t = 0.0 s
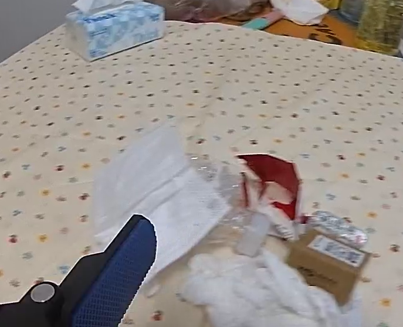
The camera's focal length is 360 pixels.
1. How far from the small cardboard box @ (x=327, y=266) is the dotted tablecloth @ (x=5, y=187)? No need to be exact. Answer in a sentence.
The 3D distance between the dotted tablecloth @ (x=5, y=187) and the small cardboard box @ (x=327, y=266) comes to 27 cm.
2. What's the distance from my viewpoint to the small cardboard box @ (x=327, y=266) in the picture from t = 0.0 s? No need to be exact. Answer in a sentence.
The estimated depth of the small cardboard box @ (x=327, y=266) in the picture from t = 0.0 s from the camera is 20 cm.
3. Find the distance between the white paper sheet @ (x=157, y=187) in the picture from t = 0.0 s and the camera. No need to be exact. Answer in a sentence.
Looking through the camera, the white paper sheet @ (x=157, y=187) in the picture from t = 0.0 s is about 25 cm away.
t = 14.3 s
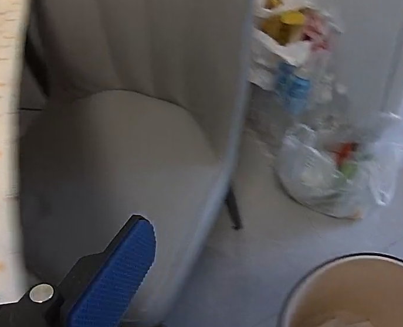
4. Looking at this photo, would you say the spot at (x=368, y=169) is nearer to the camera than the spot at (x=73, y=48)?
No.
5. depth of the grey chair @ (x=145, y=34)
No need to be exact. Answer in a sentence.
The estimated depth of the grey chair @ (x=145, y=34) from the camera is 62 cm.
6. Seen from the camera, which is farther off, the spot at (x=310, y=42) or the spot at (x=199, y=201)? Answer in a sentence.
Out of the spot at (x=310, y=42) and the spot at (x=199, y=201), the one further from the camera is the spot at (x=310, y=42).
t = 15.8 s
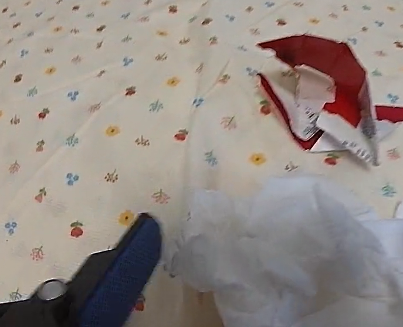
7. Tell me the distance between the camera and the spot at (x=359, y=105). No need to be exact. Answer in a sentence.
In this image, the depth of the spot at (x=359, y=105) is roughly 16 cm.
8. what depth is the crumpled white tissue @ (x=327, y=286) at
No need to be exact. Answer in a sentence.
From the viewpoint of this photo, the crumpled white tissue @ (x=327, y=286) is 11 cm away.
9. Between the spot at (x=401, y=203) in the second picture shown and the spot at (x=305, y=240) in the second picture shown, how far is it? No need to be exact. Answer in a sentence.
Taking depth into account, the spot at (x=305, y=240) in the second picture shown and the spot at (x=401, y=203) in the second picture shown are 32 cm apart.
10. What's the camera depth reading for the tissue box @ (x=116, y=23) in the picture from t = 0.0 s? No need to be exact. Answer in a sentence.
Measured from the camera, the tissue box @ (x=116, y=23) in the picture from t = 0.0 s is 48 cm away.
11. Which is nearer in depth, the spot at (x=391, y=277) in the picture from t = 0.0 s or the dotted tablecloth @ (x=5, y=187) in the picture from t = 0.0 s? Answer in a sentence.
Between the spot at (x=391, y=277) in the picture from t = 0.0 s and the dotted tablecloth @ (x=5, y=187) in the picture from t = 0.0 s, the lens is nearest to the spot at (x=391, y=277) in the picture from t = 0.0 s.
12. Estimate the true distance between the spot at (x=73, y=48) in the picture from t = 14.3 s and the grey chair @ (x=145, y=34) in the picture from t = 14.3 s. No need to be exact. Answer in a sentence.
The 3D distance between the spot at (x=73, y=48) in the picture from t = 14.3 s and the grey chair @ (x=145, y=34) in the picture from t = 14.3 s comes to 16 cm.
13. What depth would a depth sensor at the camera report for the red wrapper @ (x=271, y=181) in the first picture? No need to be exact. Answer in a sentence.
The red wrapper @ (x=271, y=181) in the first picture sits 26 cm from the camera.
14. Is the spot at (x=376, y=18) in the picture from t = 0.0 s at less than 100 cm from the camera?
Yes.
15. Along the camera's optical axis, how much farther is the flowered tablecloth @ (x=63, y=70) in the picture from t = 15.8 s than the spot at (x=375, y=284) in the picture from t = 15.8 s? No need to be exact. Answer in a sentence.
The additional distance from the camera to the flowered tablecloth @ (x=63, y=70) in the picture from t = 15.8 s, beyond the spot at (x=375, y=284) in the picture from t = 15.8 s, is 12 cm.
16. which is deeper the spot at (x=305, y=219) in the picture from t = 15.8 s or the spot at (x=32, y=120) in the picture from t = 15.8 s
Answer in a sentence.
Measured from the camera, the farther of the spot at (x=305, y=219) in the picture from t = 15.8 s and the spot at (x=32, y=120) in the picture from t = 15.8 s is the spot at (x=32, y=120) in the picture from t = 15.8 s.
